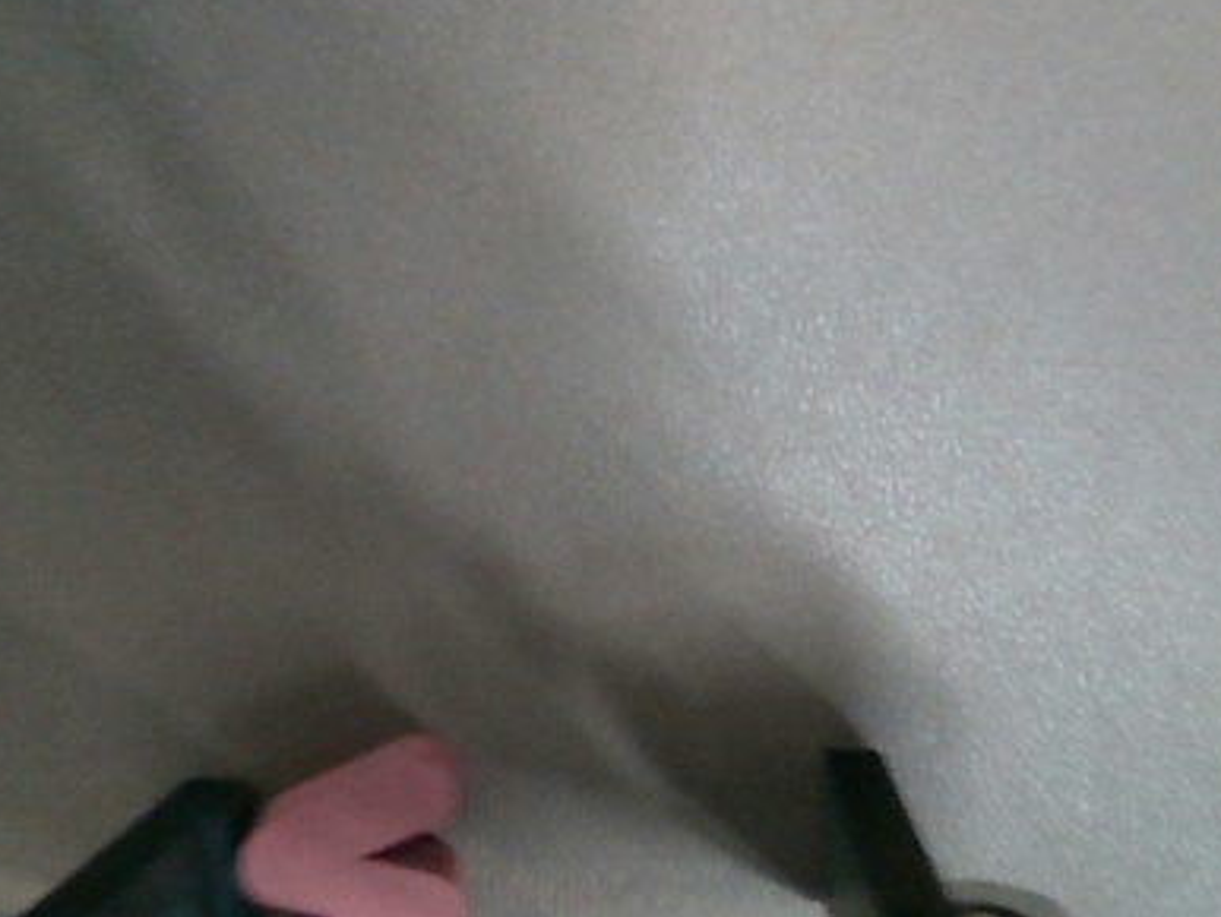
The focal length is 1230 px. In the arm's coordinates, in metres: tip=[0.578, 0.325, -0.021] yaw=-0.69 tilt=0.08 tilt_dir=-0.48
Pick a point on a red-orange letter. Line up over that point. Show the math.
Red-orange letter: pixel (365, 899)
Spot straight below the gripper: (533, 788)
Error right in the image ≈ -0.019 m
Error up in the image ≈ -0.002 m
Image right, in the arm's axes = (cos(yaw), sin(yaw)) = (cos(-0.69), sin(-0.69)) = (0.771, -0.637)
Image up, in the arm's axes = (-sin(yaw), cos(yaw)) = (0.637, 0.771)
Move = error right × image right + error up × image up = -0.019 × (0.771, -0.637) + (-0.002) × (0.637, 0.771) = (-0.016, 0.011) m
New position = tip + move = (0.578, 0.325) + (-0.016, 0.011) = (0.562, 0.336) m
Length of the move = √((-0.016)² + 0.011²) = 0.019 m
Lined up before moving (within 0.02 m)? 0.019 < 0.02, so yes
